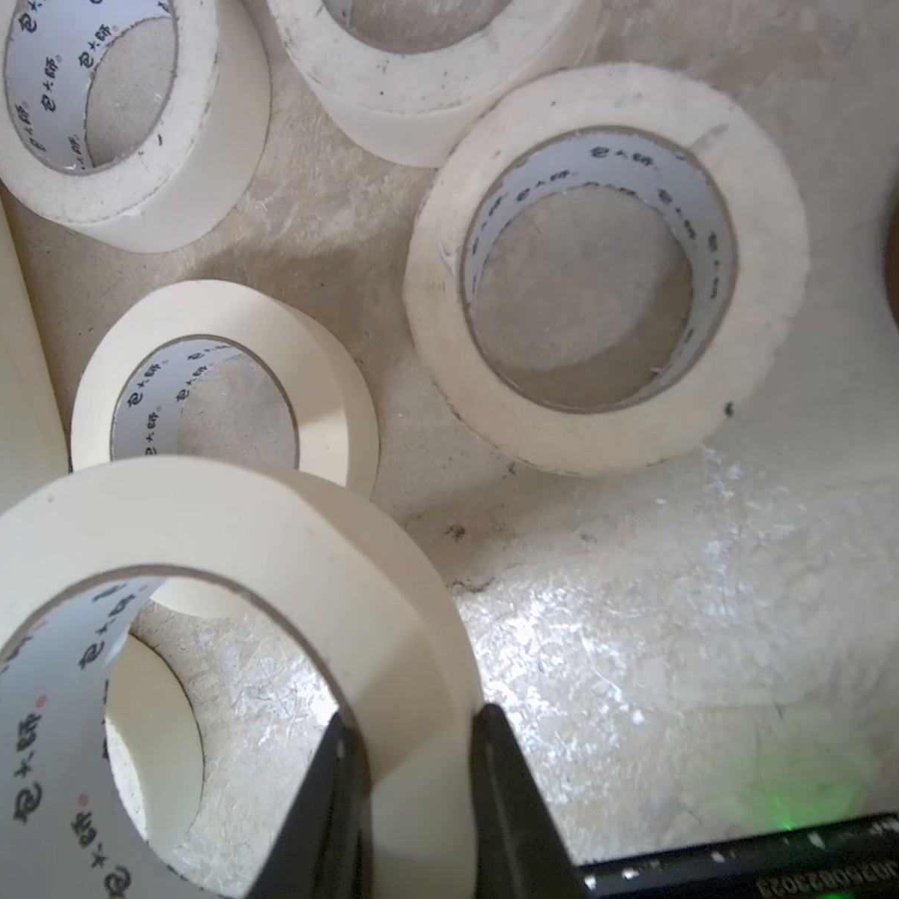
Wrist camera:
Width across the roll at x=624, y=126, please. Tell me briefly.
Measured across, the roll at x=624, y=126 comes to 11.4 centimetres.
